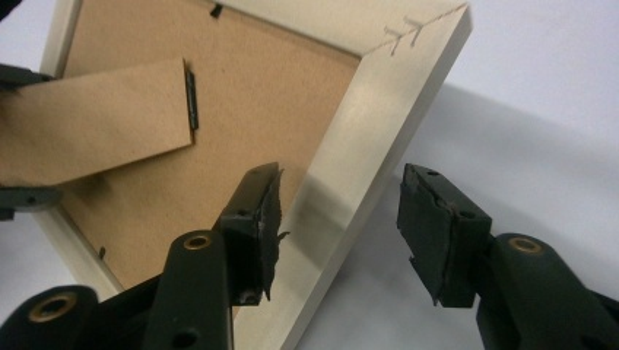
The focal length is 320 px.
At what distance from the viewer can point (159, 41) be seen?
16.7 cm

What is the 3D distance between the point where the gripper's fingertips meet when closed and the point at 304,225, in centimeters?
1.7

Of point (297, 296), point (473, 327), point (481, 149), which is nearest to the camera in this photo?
point (297, 296)

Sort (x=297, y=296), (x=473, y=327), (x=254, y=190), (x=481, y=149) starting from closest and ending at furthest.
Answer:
(x=254, y=190) → (x=297, y=296) → (x=473, y=327) → (x=481, y=149)

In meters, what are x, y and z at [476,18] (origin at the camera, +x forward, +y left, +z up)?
(0.203, -0.108, 0.101)

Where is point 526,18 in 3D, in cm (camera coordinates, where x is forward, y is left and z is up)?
(19.2, -13.3, 9.6)

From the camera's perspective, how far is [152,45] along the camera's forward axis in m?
0.17

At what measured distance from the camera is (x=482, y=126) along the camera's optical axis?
174mm

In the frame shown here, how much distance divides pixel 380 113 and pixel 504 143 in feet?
0.33

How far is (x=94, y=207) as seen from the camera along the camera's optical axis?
0.639ft

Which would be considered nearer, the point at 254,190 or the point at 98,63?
the point at 254,190

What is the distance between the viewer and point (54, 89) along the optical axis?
0.497 feet

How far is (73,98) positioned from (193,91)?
0.06m

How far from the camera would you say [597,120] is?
158mm

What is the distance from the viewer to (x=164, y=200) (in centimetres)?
16.3

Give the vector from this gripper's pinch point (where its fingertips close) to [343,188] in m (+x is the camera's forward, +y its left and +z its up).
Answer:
(-0.002, -0.003, 0.002)

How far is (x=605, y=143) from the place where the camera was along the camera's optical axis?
0.503ft

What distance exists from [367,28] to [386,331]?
132mm

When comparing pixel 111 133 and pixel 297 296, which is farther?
pixel 111 133

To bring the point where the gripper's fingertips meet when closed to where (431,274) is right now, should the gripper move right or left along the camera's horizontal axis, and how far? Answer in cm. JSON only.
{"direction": "right", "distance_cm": 2.2}

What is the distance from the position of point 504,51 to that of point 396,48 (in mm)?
124

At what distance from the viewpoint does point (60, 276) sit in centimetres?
21.6

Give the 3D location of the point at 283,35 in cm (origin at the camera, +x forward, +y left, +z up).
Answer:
(13.1, 1.0, 5.7)

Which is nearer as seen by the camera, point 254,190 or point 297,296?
point 254,190

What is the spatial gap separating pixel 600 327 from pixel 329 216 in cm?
7.6

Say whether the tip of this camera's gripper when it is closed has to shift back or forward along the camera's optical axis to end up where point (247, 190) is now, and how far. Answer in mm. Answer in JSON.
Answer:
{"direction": "back", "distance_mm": 29}
